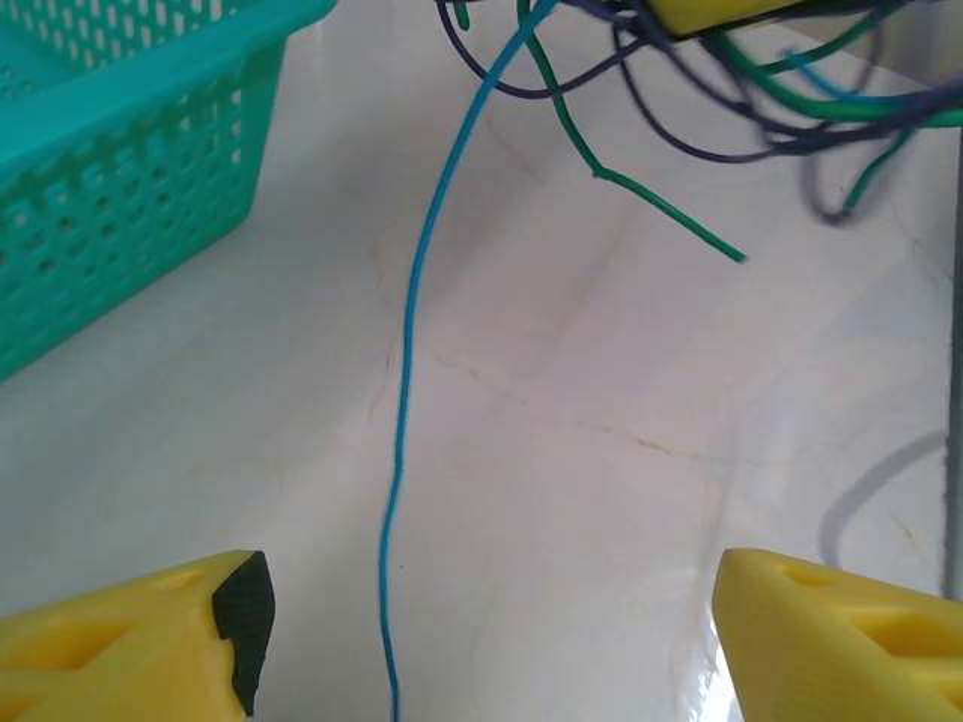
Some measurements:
what correction lines the end effector up with the green basket @ (x=139, y=101)? horizontal and vertical
(A) 8.5cm left, 6.7cm down
(B) 8.5cm left, 6.7cm up
(C) 8.5cm right, 6.7cm up
(D) 8.5cm right, 6.7cm down
-> B
